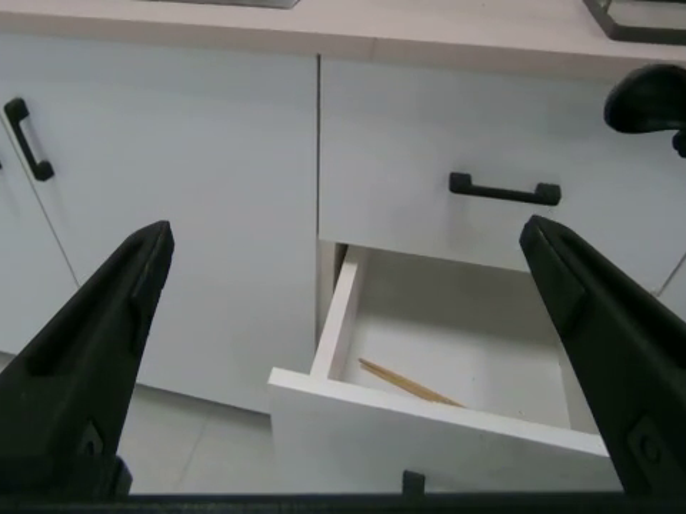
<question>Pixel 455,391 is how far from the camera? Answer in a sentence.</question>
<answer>From the viewpoint of this photo, pixel 455,391 is 60.9 centimetres away.</answer>
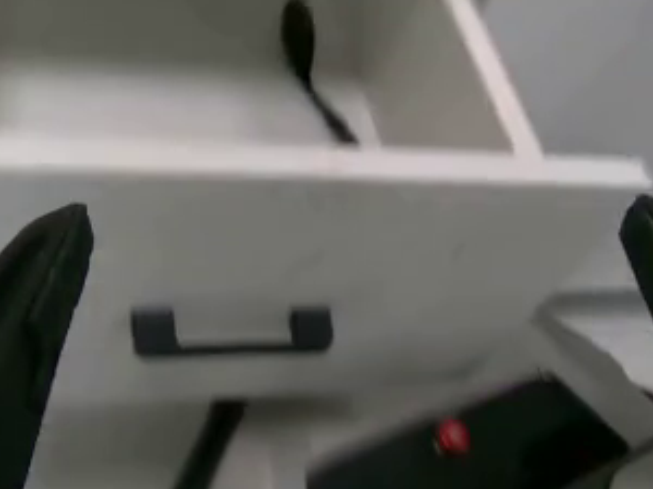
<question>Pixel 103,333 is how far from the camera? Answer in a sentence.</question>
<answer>From the viewpoint of this photo, pixel 103,333 is 35.9 centimetres away.</answer>
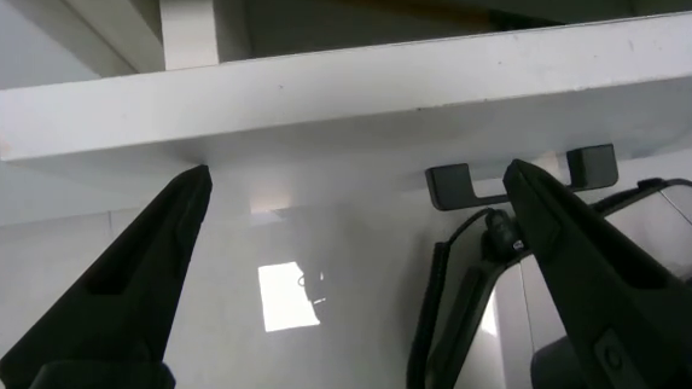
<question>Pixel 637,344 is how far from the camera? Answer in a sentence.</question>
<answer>From the viewpoint of this photo, pixel 637,344 is 7.8 centimetres away.</answer>
